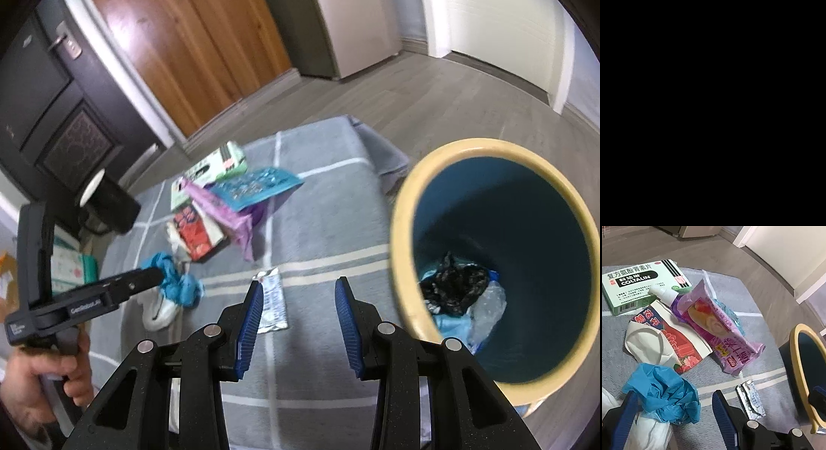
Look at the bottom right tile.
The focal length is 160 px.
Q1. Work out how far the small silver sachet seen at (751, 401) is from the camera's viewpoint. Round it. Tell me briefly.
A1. Maybe 20 centimeters.

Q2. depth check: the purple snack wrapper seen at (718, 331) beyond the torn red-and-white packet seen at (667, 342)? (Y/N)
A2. Y

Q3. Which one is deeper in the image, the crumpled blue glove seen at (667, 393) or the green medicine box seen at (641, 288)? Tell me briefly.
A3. That's the green medicine box.

